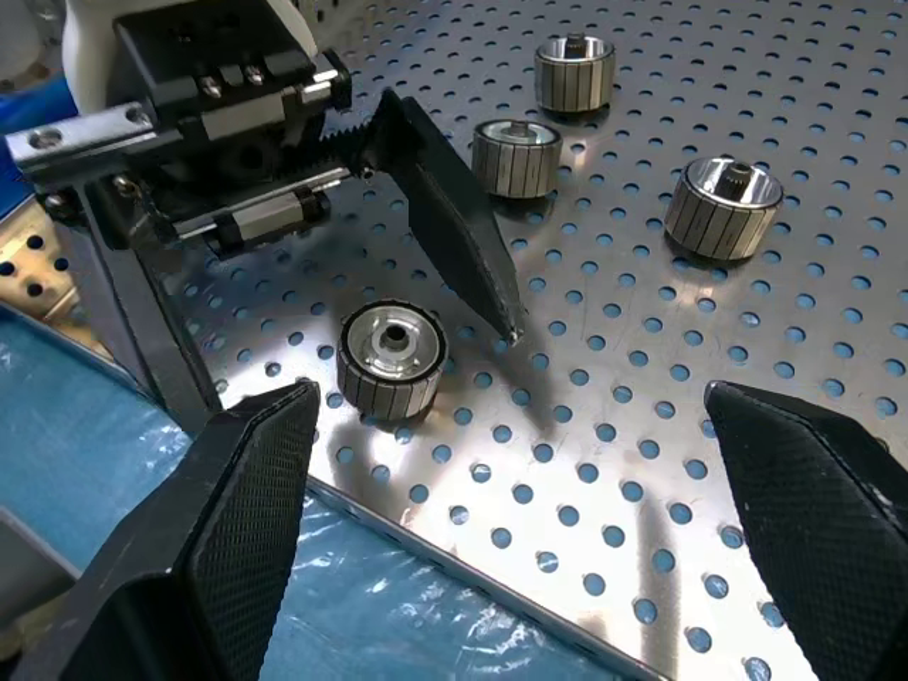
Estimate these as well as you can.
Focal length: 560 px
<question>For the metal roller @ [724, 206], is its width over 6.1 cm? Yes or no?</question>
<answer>No.</answer>
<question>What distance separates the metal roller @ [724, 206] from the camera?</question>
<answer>18.3 cm.</answer>
